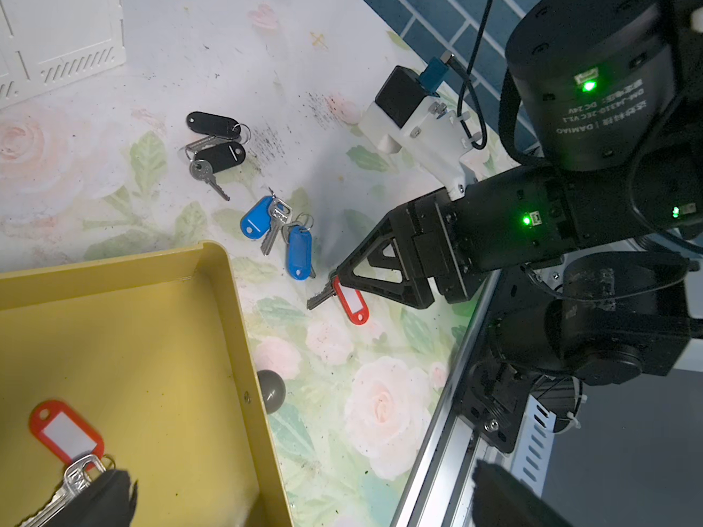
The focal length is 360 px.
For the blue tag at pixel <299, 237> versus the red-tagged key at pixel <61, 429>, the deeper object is the blue tag.
